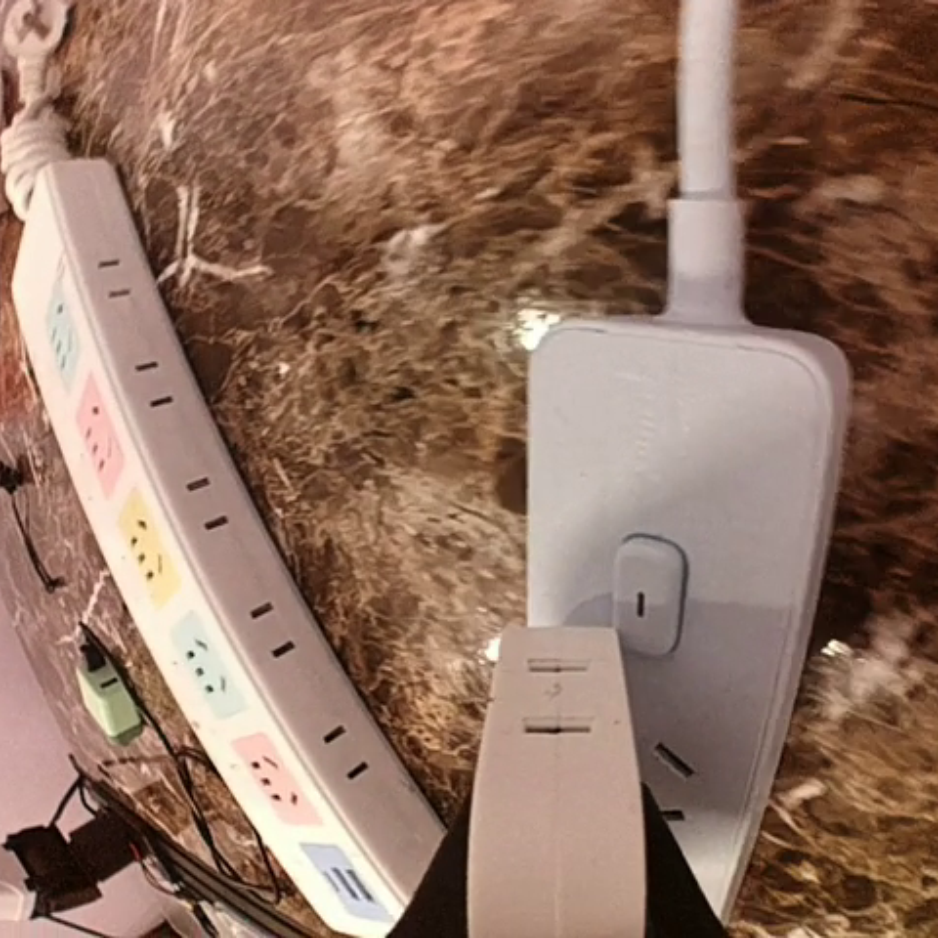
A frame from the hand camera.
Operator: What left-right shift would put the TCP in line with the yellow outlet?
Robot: 13.1 cm left
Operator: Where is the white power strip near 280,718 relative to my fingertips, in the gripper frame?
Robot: 7.8 cm left, 4.9 cm down, 6.0 cm forward
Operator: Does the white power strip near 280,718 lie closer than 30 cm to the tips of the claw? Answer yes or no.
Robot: yes
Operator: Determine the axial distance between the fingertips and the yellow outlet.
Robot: roughly 9.4 cm
